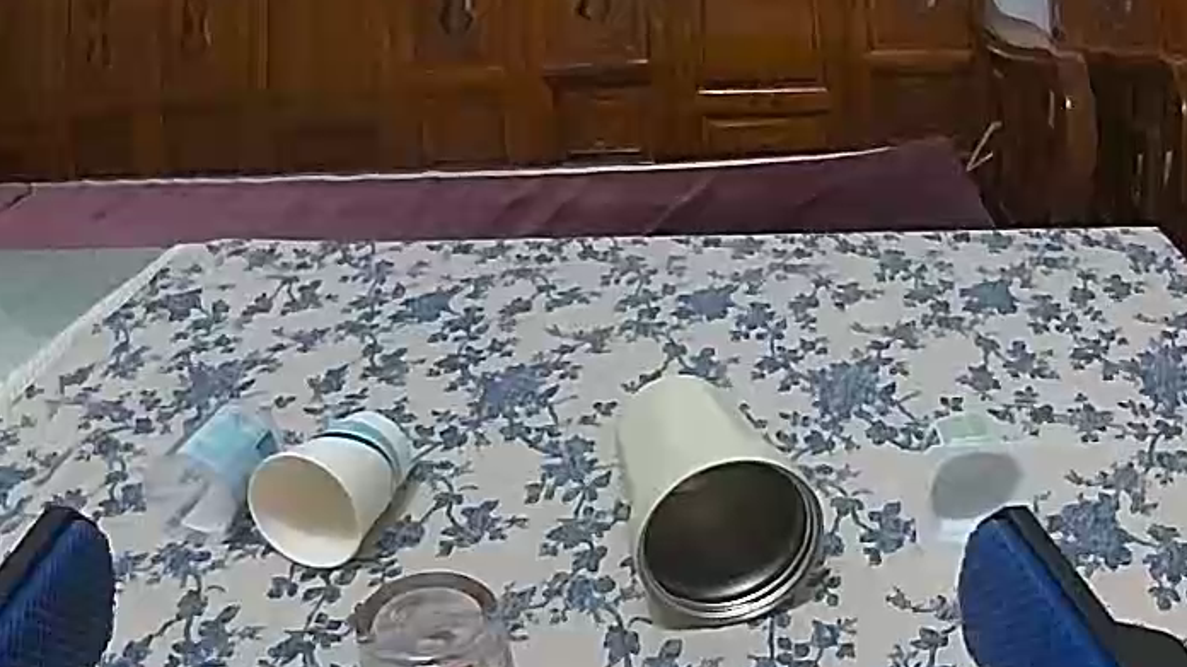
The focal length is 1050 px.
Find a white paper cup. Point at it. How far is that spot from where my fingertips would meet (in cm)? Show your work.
Where the fingertips would meet: at (545, 517), depth ≈ 12.9 cm
White paper cup: at (319, 498), depth ≈ 54.3 cm
Ahead = object depth - fingertip depth = 54.3 - 12.9 = 41.4 cm
Right of the fingertips ≈ -11.7 cm
Down from the fingertips ≈ 10.8 cm
Distance = sqrt(ahead^2 + right^2 + down^2) = sqrt(41.4^2 + (-11.7)^2 + 10.8^2) = 44.4 cm
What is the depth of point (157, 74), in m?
1.793
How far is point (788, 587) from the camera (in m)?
0.478
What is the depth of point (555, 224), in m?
1.351
